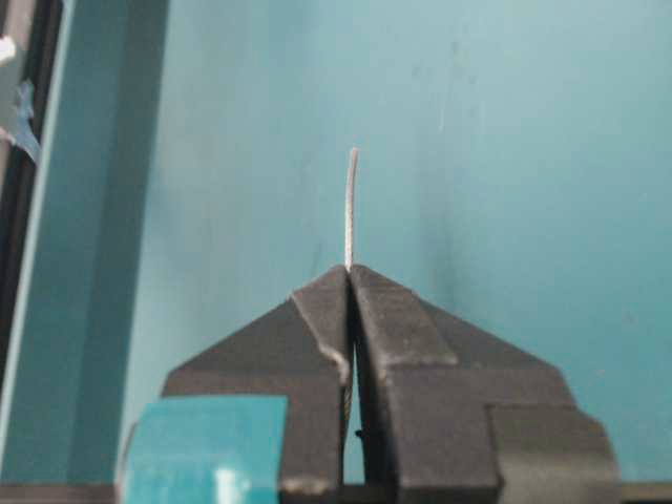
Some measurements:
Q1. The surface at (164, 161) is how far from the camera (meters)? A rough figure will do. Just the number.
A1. 0.23

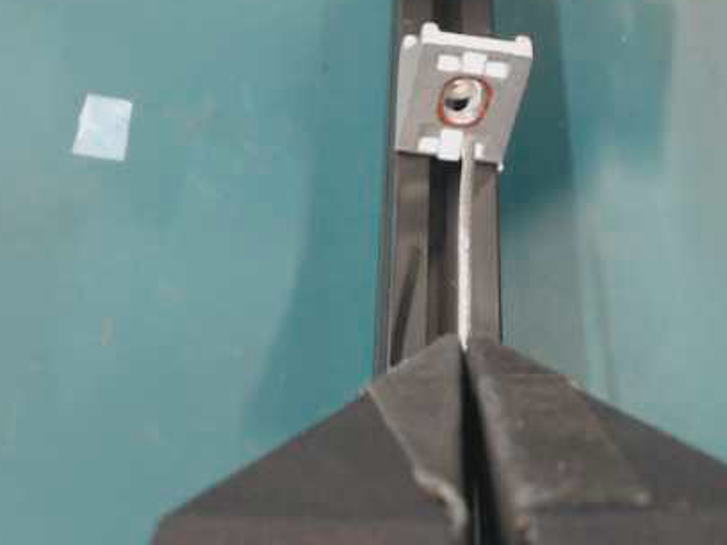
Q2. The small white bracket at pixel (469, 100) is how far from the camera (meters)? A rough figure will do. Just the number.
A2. 0.20

